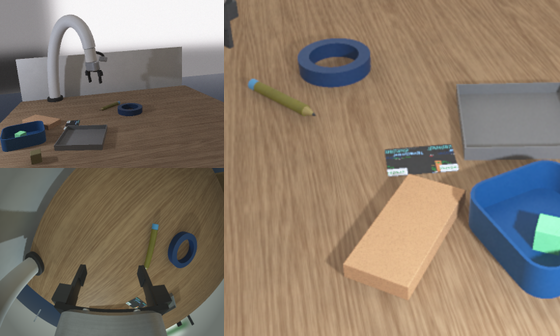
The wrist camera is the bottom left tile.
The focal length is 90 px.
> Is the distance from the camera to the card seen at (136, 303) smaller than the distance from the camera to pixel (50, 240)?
no
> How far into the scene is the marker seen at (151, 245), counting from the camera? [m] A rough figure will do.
I'd say 0.21 m.
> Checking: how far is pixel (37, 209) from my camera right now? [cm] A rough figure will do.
Around 21 cm.
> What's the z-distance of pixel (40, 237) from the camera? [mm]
Somewhere near 210 mm.
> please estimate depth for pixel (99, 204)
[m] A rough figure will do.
0.18 m or so.
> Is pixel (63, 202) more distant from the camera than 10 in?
no
